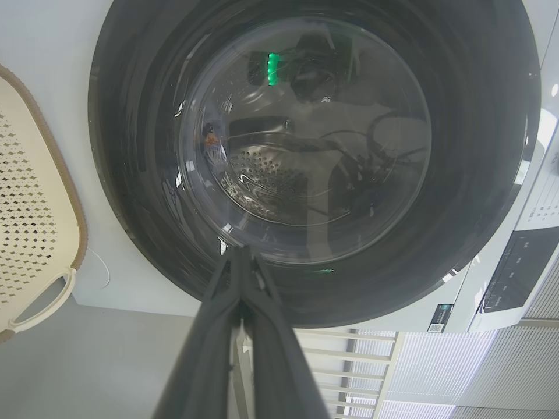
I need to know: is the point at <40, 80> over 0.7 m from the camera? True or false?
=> false
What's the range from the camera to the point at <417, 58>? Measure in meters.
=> 0.296 m
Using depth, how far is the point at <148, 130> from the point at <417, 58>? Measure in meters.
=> 0.296 m
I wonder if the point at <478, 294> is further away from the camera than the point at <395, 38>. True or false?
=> true
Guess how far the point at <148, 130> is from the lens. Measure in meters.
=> 0.311 m
